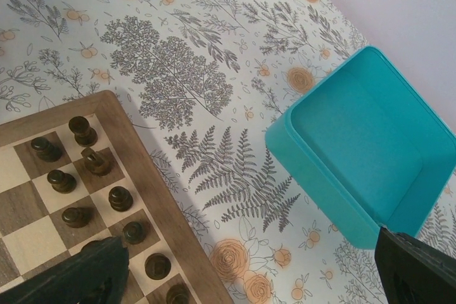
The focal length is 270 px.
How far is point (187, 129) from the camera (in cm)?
28.8
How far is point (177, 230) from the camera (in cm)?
23.3
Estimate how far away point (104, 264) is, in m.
0.082
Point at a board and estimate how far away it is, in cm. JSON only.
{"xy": [30, 240], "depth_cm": 19.7}
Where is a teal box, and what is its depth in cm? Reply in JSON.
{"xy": [365, 145], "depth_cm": 36.0}
